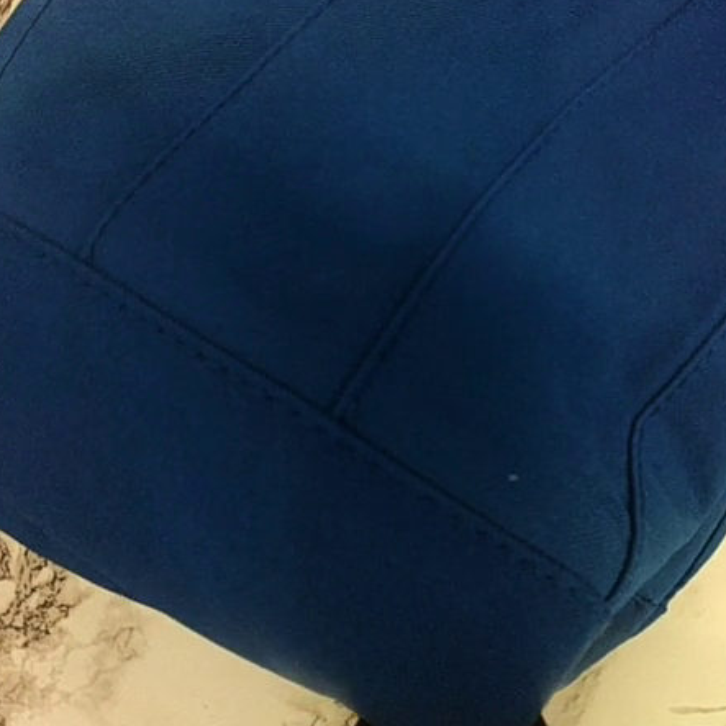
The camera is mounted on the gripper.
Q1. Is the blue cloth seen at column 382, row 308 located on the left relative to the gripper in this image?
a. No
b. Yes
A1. b

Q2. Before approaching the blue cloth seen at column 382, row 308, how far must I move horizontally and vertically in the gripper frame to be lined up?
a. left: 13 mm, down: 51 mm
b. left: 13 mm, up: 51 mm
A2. b

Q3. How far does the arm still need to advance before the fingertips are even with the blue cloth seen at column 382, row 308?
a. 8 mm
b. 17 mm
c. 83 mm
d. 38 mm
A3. d

